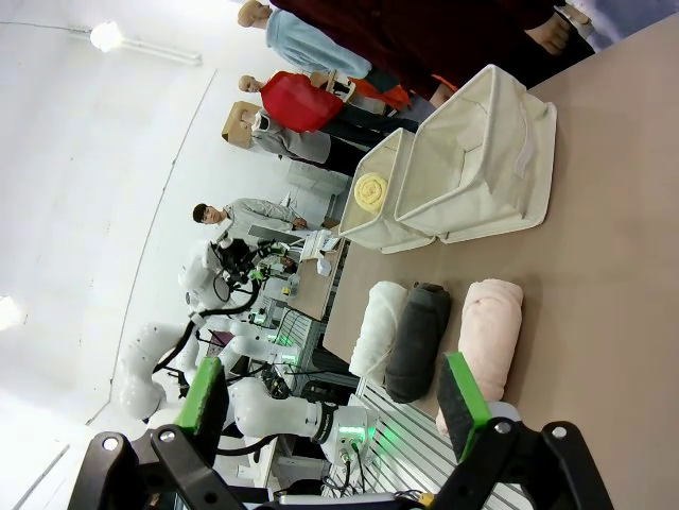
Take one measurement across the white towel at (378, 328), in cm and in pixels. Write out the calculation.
Physical span ≈ 20.2 cm
Opposite edges: (365, 377), (391, 283)
Span in the image = √((391 − 365)² + (377 − 283)²) = 98 px
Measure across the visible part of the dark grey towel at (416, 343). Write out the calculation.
Physical span ≈ 7.6 cm
Opposite edges: (395, 338), (437, 349)
Span in the image = √((437 − 395)² + (349 − 338)²) = 43 px
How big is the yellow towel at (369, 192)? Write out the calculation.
Physical span ≈ 7.8 cm
Opposite edges: (363, 208), (377, 174)
Span in the image = √((377 − 363)² + (208 − 174)²) = 37 px
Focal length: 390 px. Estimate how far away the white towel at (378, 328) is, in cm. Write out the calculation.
Distance = focal length × physical span / span in the image = 390 × 20.2 / 98 = 80.4 cm
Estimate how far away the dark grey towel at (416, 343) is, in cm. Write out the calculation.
Distance = focal length × physical span / span in the image = 390 × 7.6 / 43 = 68.9 cm
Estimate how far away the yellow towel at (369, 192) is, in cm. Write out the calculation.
Distance = focal length × physical span / span in the image = 390 × 7.8 / 37 = 82.2 cm
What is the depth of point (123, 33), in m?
3.731
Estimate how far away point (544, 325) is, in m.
0.444
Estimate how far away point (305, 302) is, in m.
2.426
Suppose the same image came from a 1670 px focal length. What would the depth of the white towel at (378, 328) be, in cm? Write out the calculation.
Distance = focal length × physical span / span in the image = 1670 × 20.2 / 98 = 344.2 cm
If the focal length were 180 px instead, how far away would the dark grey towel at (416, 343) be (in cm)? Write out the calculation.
Distance = focal length × physical span / span in the image = 180 × 7.6 / 43 = 31.8 cm
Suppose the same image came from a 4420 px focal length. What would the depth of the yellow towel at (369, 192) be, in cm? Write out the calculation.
Distance = focal length × physical span / span in the image = 4420 × 7.8 / 37 = 931.8 cm
